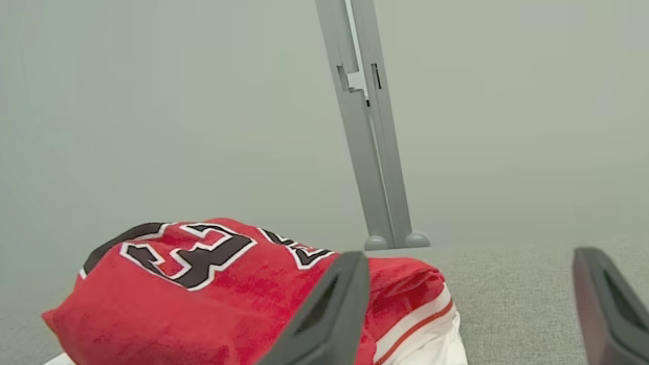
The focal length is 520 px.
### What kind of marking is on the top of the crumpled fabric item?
Black characters outlined in white

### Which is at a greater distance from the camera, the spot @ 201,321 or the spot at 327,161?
The spot at 327,161 is further away.

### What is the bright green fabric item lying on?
The fabric item is mainly red, not green, and it lies on a grey textured surface.

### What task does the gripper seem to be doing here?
It seems to be reaching for a crumpled piece of fabric, perhaps to pick it up or fold it.

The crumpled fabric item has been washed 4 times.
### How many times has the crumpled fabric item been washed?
It has been washed 4 times.

